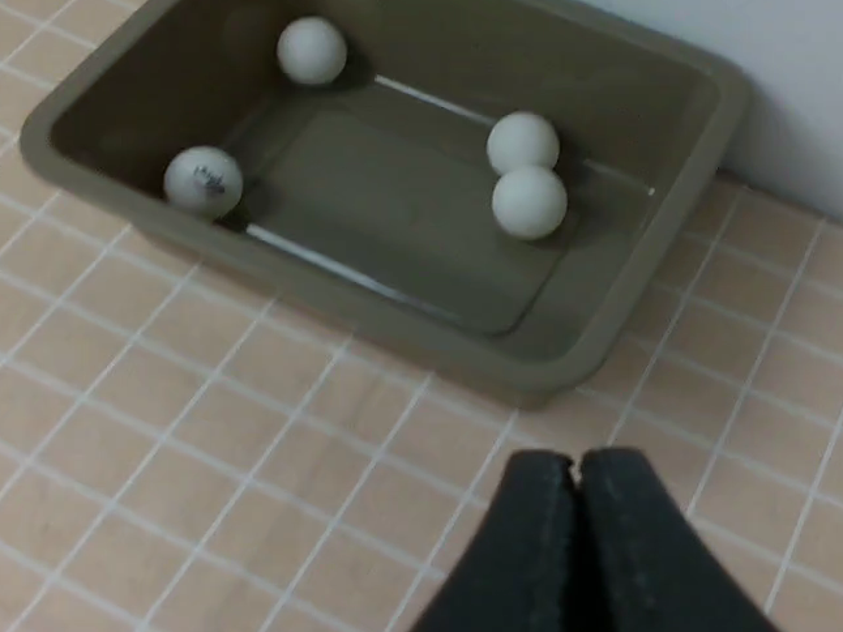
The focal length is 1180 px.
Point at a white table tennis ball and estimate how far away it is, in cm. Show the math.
Position in the image: (527, 204)
Edges: (492, 203), (567, 203)
Span in pixels = 567 − 492 = 75 px
Physical span ≈ 3.9 cm
Distance from the camera = focal length × physical span / span in pixels = 1180 × 3.9 / 75 = 61.4 cm
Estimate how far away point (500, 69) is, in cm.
66.6
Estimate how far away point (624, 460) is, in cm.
11.1
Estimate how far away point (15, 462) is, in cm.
56.2
